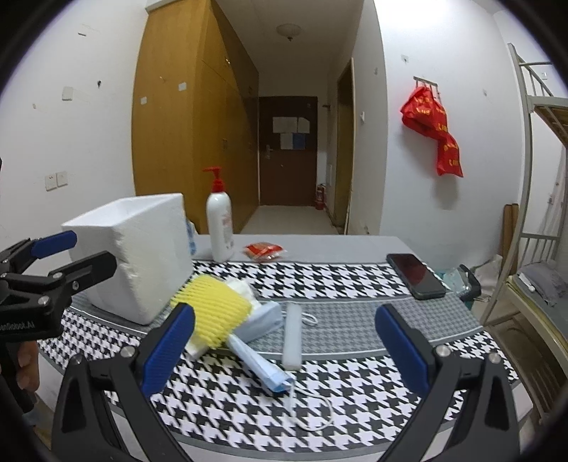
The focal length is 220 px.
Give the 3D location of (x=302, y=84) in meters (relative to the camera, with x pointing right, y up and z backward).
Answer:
(0.328, 2.783, -3.120)

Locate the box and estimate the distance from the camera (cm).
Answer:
(142, 256), 25.4 cm

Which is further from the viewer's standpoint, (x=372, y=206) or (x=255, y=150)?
(x=255, y=150)

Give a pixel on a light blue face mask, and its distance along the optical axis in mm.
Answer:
[255, 362], 185 mm

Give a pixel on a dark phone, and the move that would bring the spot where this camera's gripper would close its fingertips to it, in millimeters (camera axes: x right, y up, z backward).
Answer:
(415, 275), offset (258, -31, -241)

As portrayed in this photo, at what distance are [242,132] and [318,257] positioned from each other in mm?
2590

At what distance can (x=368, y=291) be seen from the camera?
0.356 metres

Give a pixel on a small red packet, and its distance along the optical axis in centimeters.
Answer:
(265, 251), 45.8 centimeters

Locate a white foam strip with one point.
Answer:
(293,334)

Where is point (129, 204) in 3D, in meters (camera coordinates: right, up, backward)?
(-0.320, 0.077, -0.359)

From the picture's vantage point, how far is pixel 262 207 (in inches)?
153.75

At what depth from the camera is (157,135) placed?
126.0 centimetres

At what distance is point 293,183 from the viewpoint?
3845 millimetres

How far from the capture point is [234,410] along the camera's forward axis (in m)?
0.166

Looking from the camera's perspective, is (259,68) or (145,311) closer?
(145,311)

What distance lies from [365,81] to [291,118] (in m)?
2.295

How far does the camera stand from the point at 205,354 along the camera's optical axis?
0.760 ft

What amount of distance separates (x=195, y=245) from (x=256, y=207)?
10.780ft

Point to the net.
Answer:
[213,309]

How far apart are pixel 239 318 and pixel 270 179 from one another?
3.824 meters

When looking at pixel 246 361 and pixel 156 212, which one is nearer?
pixel 246 361

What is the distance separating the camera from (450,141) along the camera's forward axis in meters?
0.986

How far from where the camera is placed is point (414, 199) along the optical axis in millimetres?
1241
